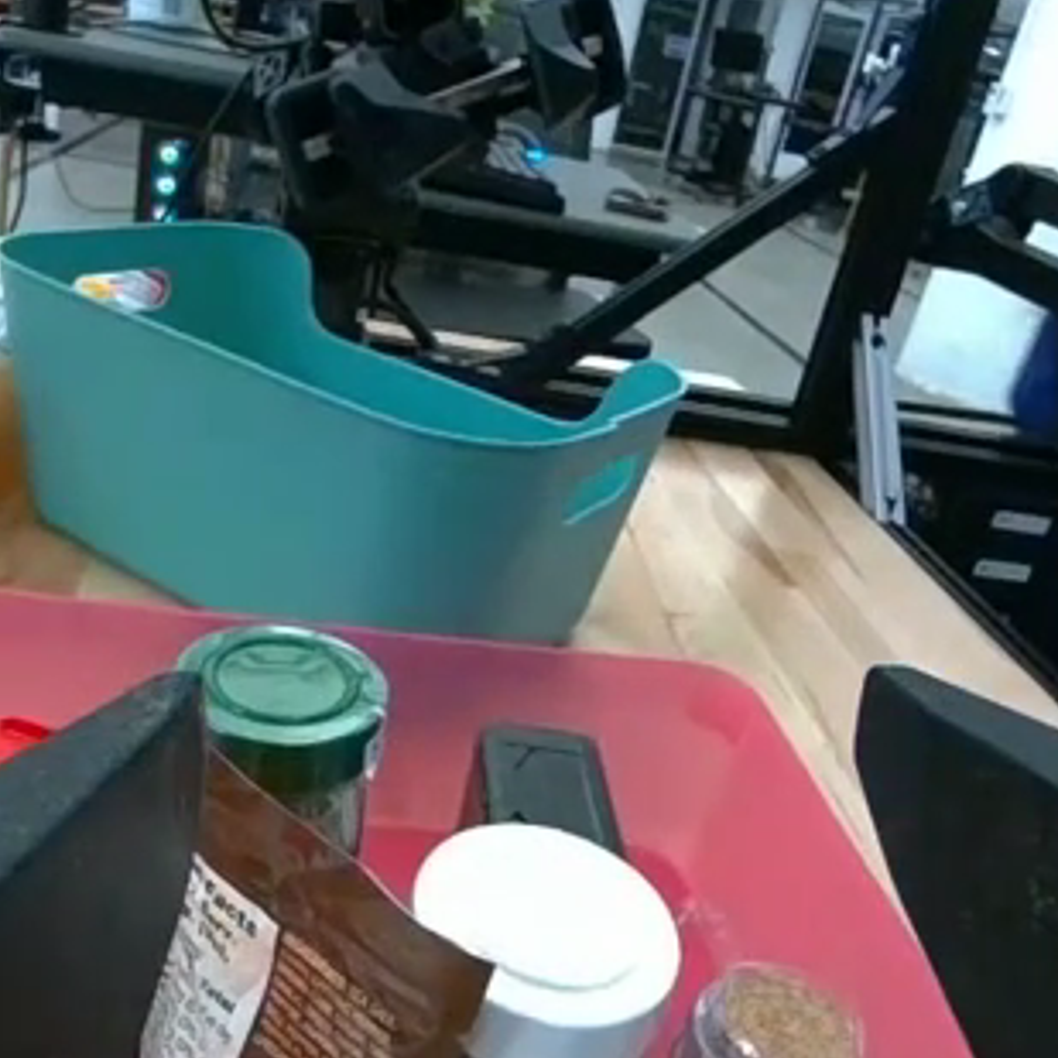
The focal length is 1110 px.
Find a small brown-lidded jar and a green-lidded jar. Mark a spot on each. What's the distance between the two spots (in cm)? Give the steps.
Small brown-lidded jar: at (772, 1052), depth: about 22.6 cm
Green-lidded jar: at (292, 683), depth: about 22.6 cm
Offset in the image plane: about 12.4 cm
Depth offset = 22.6 - 22.6 = 0.0 cm
Straight-line distance = sqrt(offset in the image plane^2 + depth offset^2) = sqrt(12.4^2 + 0.0^2) = 12.4 cm
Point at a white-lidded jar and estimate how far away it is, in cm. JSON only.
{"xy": [529, 891], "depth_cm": 18.4}
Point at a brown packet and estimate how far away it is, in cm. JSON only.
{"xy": [313, 1008], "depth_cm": 16.3}
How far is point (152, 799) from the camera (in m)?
0.091
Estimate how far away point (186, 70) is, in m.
1.136
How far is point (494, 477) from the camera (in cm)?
35.9
